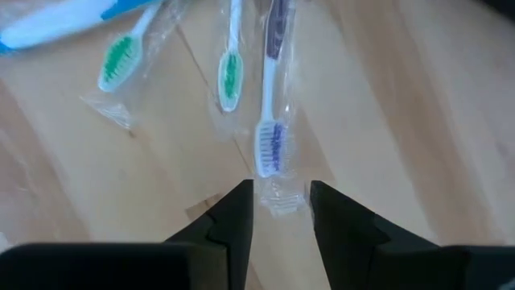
[request] Robot, is the purple-bristled brush at (x=269, y=145) under 0.6 inches from your finger tips? Answer yes or no.
[reply] no
